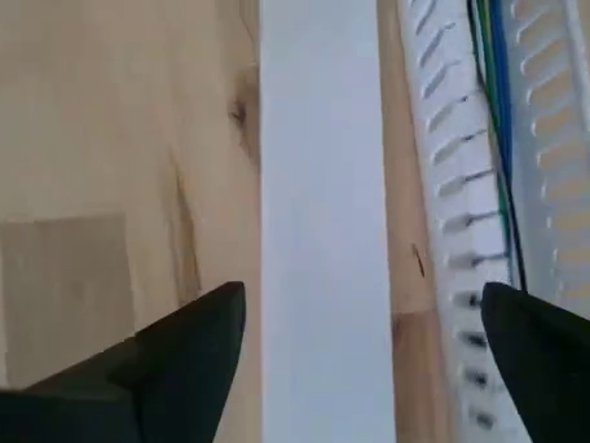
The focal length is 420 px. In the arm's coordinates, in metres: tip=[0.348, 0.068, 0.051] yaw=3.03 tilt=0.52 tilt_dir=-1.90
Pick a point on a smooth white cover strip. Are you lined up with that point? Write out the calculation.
Smooth white cover strip: pixel (326, 324)
Where the gripper would land: (337, 302)
Error right in the picture ≈ -0.005 m
Error up in the picture ≈ -0.009 m
Picture right, in the arm's axes = (cos(yaw), sin(yaw)) = (cos(3.03), sin(3.03)) = (-0.994, 0.111)
Picture up, in the arm's axes = (-sin(yaw), cos(yaw)) = (-0.111, -0.994)
Move = error right × picture right + error up × picture up = -0.005 × (-0.994, 0.111) + (-0.009) × (-0.111, -0.994) = (0.006, 0.008) m
Goal = tip + move = (0.348, 0.068) + (0.006, 0.008) = (0.354, 0.076) m
Distance to move = √(0.006² + 0.008²) = 0.010 m
Lined up (within 0.02 m)? 0.010 < 0.02, so yes
